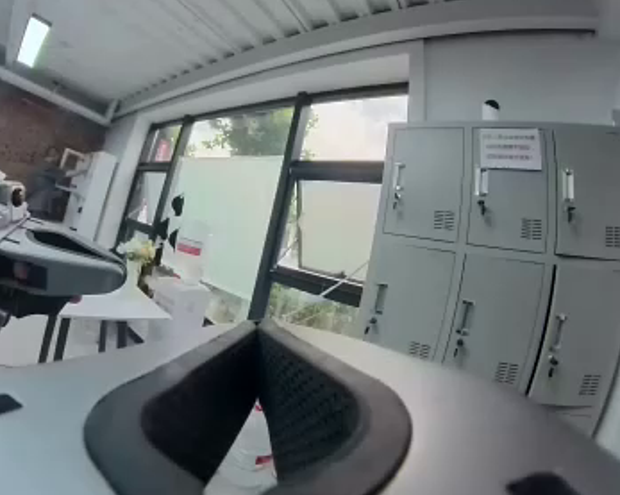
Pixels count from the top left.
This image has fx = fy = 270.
How much distance separates the camera from pixel (286, 52)? Give it in m. A rough figure will do. Leave out the unit.
Answer: 1.7
From the camera, how far is the doors located at (504, 215)? Give it in m. A rough figure will do. Leave out the unit.
Answer: 0.8
What depth does the camera see the small handle located at (481, 183) at? Give it in m. A rough figure will do. Leave out the unit.
Answer: 0.9
